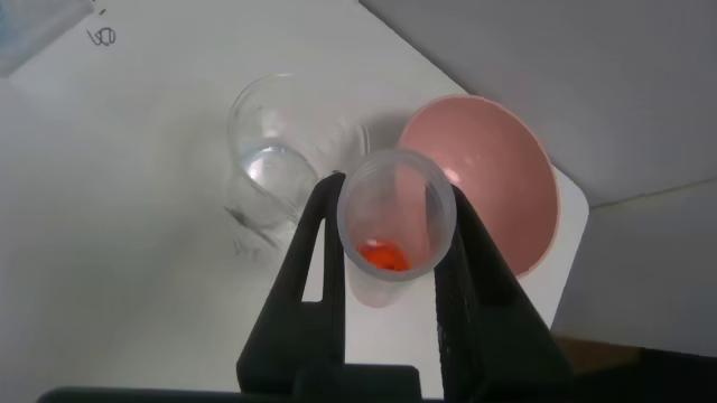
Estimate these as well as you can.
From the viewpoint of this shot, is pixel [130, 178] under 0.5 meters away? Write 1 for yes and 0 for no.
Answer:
1
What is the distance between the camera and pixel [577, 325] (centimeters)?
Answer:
73.4 centimeters, roughly.
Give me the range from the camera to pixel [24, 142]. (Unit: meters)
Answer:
Maybe 0.246 meters.
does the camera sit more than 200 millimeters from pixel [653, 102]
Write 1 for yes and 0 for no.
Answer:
1
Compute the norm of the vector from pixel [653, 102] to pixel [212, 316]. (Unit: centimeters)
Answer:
Around 38.8 centimeters, point to point.
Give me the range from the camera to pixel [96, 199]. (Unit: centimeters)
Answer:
Estimated at 25.3 centimeters.
